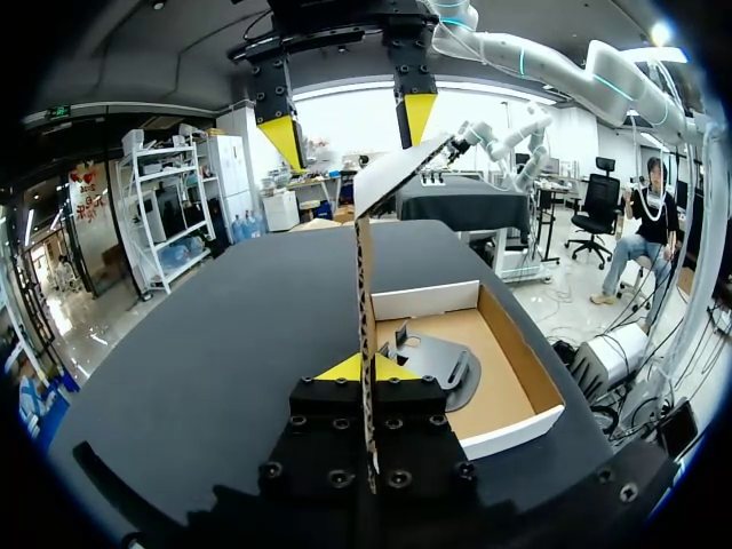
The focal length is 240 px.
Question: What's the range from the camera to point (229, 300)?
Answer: 38.1 centimeters

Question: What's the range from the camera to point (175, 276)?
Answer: 233.1 centimeters

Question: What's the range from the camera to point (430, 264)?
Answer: 42.5 centimeters

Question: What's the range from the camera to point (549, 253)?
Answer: 214.0 centimeters

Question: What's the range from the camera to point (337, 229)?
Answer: 70.8 centimeters

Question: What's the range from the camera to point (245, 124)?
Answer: 368.1 centimeters

